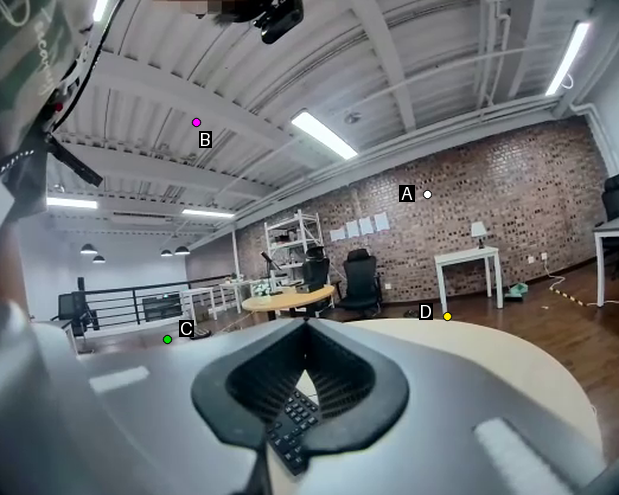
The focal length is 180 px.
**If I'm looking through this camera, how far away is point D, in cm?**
193

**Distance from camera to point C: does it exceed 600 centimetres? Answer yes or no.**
no

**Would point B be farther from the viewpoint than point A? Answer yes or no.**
no

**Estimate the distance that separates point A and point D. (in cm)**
182

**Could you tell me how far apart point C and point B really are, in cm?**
359

